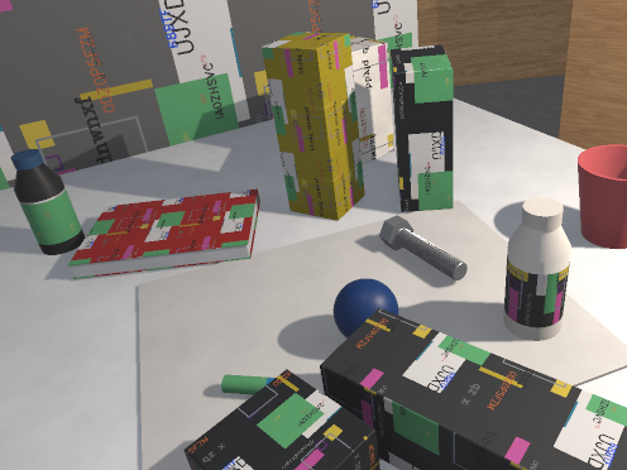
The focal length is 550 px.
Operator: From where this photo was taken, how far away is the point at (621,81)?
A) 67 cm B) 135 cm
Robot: B)
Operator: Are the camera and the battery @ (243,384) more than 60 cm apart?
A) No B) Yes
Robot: A)
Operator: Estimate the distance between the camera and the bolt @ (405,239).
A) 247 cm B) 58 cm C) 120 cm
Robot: B)
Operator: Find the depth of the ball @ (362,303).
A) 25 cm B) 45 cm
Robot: B)
